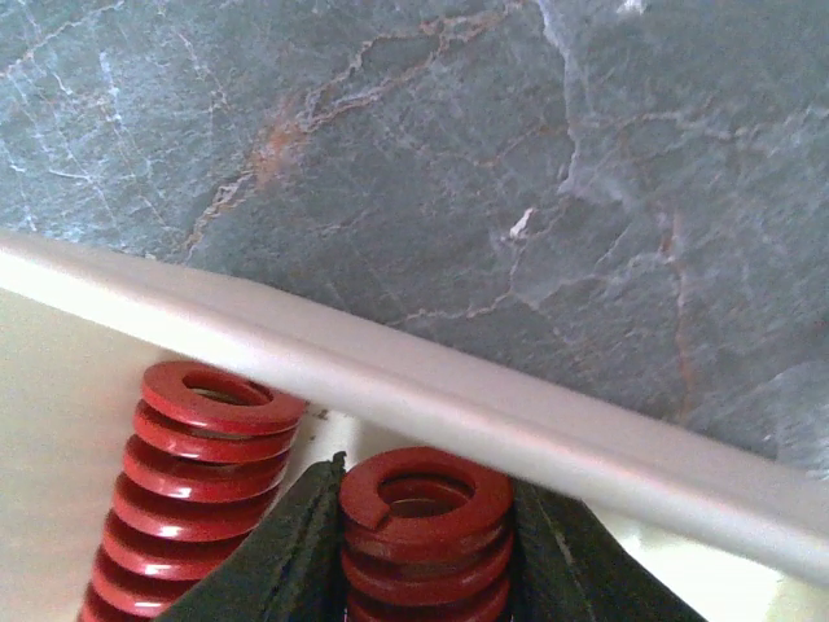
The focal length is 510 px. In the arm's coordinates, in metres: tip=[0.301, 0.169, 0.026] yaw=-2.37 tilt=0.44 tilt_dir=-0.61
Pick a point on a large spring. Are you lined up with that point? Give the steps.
Large spring: at (428, 550)
Where the gripper would land: (415, 482)
Gap right in the image ≈ 0.005 m
Gap up in the image ≈ 0.001 m
Image right, in the arm's axes = (cos(yaw), sin(yaw)) = (cos(-2.37), sin(-2.37)) = (-0.717, -0.697)
Image up, in the arm's axes = (-sin(yaw), cos(yaw)) = (0.697, -0.717)
Move = gap right * image right + gap up * image up = 0.005 * (-0.717, -0.697) + 0.001 * (0.697, -0.717) = (-0.003, -0.004) m
Target = tip + move = (0.301, 0.169) + (-0.003, -0.004) = (0.298, 0.165) m
Distance to move = sqrt((-0.003)^2 + (-0.004)^2) = 0.005 m
Lined up (within 0.02 m)? 0.005 < 0.02, so yes
